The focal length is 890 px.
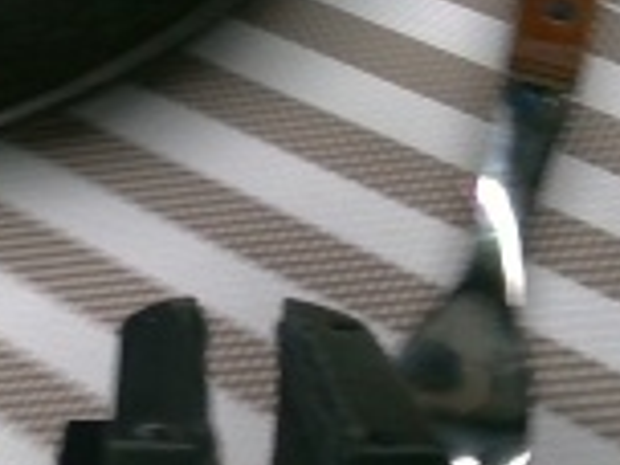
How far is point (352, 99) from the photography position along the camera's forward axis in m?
0.173

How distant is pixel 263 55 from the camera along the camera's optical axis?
0.177 meters

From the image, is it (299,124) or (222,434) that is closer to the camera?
(222,434)

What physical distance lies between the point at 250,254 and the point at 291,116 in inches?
1.18

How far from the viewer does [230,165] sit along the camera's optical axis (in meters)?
0.165

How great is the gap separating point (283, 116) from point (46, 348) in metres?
0.062

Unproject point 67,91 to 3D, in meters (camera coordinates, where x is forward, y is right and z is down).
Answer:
(0.144, -0.040, -0.023)

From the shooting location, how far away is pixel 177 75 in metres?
0.175

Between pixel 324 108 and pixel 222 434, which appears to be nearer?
pixel 222 434

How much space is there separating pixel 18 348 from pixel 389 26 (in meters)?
0.095

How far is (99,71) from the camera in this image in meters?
0.145

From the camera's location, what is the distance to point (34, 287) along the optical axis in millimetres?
152

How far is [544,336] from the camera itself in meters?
0.152

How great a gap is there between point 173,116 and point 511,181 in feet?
0.204

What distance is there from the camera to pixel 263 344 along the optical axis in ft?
0.488

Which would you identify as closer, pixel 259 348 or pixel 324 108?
pixel 259 348

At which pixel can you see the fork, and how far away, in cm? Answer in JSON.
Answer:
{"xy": [507, 185], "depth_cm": 16.3}

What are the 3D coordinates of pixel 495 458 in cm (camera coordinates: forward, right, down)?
(13.6, 2.7, 3.4)
